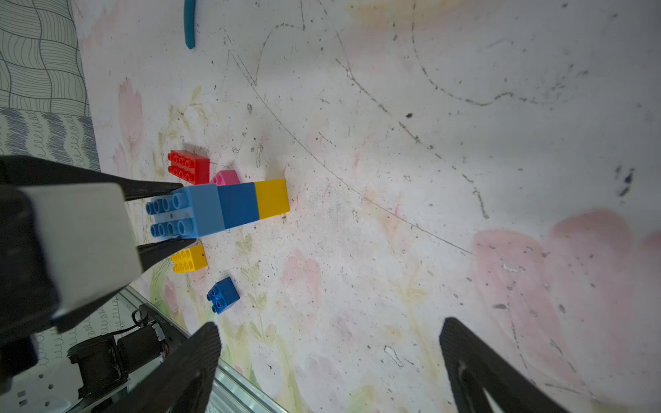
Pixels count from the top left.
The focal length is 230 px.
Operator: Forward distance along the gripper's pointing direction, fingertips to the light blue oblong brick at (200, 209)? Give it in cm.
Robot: 7.1
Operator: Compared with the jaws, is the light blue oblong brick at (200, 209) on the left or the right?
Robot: left
